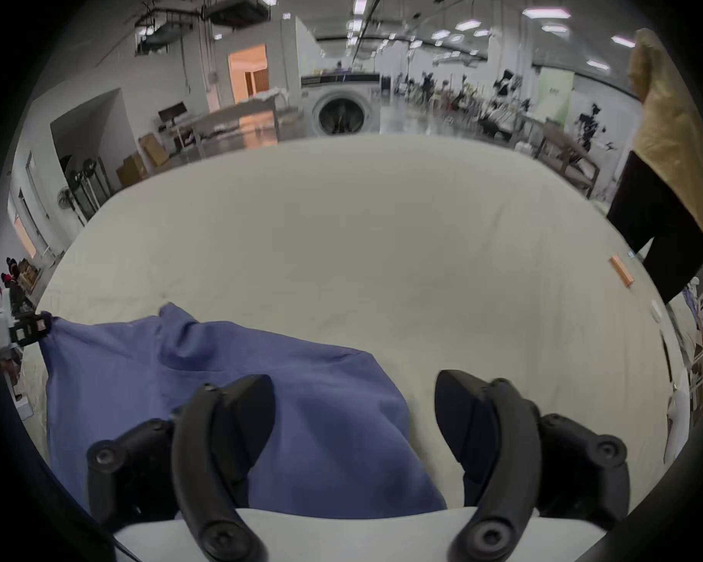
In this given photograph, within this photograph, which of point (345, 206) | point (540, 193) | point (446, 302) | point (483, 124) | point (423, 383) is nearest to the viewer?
point (423, 383)

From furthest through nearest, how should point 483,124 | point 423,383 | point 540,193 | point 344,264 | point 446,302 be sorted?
1. point 483,124
2. point 540,193
3. point 344,264
4. point 446,302
5. point 423,383

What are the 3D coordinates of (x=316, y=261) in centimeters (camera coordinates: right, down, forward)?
(-3.7, -2.1, 23.1)

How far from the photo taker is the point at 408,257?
0.229 metres

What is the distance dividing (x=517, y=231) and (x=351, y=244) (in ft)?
0.811

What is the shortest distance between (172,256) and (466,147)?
763mm

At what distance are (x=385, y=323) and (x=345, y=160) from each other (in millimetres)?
379

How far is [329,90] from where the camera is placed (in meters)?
1.142

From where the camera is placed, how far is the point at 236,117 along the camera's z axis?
115.3 centimetres

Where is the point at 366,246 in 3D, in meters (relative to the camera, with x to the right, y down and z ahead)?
(0.016, -0.039, 0.242)

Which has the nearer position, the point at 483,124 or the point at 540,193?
the point at 540,193

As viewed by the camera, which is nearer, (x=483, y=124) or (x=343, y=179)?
(x=343, y=179)

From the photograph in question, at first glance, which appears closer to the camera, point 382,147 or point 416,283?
point 416,283

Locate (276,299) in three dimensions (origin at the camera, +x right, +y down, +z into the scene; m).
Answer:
(-0.072, 0.018, 0.201)

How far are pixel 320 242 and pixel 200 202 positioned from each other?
1.002 feet

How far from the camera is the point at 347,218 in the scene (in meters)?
0.277

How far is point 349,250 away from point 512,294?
7.36 inches

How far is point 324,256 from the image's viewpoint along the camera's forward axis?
23.4cm

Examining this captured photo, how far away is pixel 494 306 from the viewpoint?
18.4cm

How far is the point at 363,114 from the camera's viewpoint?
1.316 meters

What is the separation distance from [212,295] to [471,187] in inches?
17.14

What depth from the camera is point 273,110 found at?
121.5 centimetres

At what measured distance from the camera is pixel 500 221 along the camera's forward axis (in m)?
0.270
